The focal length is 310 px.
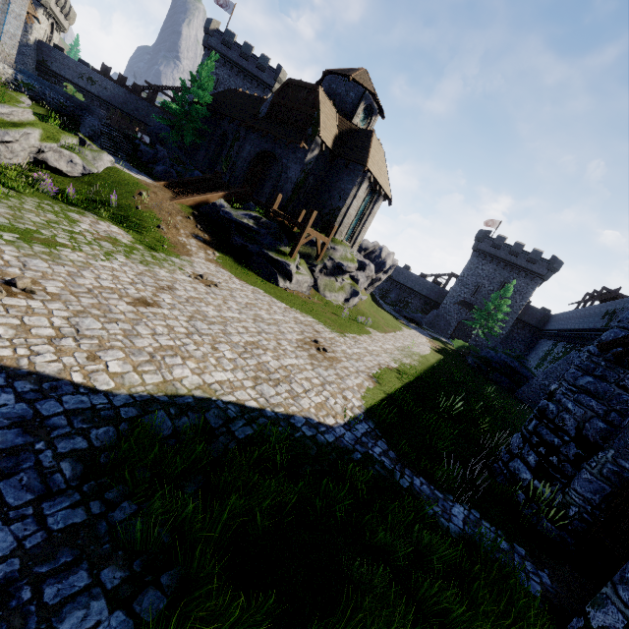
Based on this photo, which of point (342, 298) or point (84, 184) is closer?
point (84, 184)

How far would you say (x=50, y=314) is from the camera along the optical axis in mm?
5887

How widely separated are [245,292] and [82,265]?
6481 mm

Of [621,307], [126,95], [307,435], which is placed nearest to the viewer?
[307,435]

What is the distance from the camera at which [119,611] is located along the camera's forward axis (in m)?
2.98

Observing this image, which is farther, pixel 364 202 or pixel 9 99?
pixel 364 202

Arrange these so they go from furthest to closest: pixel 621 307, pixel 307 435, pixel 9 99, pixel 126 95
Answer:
pixel 126 95, pixel 621 307, pixel 9 99, pixel 307 435

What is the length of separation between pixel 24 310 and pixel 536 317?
56127 millimetres

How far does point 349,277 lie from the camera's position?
979 inches

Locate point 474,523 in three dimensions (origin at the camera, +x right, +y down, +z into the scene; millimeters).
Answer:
(3580, 4682, 7051)

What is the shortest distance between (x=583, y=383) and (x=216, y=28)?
185 ft

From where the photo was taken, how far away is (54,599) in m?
2.84

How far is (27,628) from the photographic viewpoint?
8.55 ft

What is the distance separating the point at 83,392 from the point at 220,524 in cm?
286

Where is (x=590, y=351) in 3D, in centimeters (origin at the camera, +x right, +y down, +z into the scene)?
(838, 112, 955)

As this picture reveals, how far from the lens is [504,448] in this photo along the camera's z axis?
10250mm

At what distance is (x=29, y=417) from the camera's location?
4.02 metres

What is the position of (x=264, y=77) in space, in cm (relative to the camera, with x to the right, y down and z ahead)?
(-710, -3394, 4497)

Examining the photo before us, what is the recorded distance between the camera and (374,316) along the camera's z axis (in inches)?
1047

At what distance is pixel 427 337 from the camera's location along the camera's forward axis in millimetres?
35906

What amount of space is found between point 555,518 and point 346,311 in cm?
1402

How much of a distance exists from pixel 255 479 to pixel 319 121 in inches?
930

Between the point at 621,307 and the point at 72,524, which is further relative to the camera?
the point at 621,307
